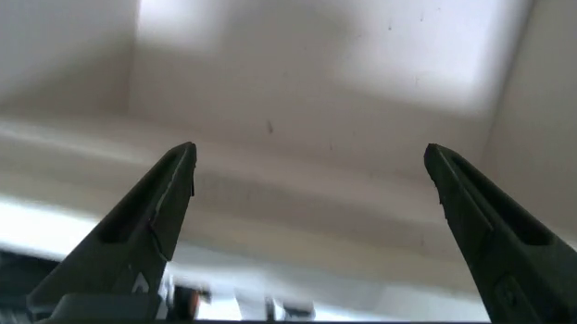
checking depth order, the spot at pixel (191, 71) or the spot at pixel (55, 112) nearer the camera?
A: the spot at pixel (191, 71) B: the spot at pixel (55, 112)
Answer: B
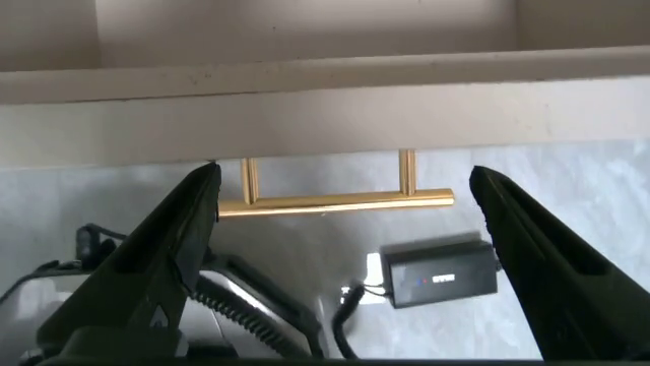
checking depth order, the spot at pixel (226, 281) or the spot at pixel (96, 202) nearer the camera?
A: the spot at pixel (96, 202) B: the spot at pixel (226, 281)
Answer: B
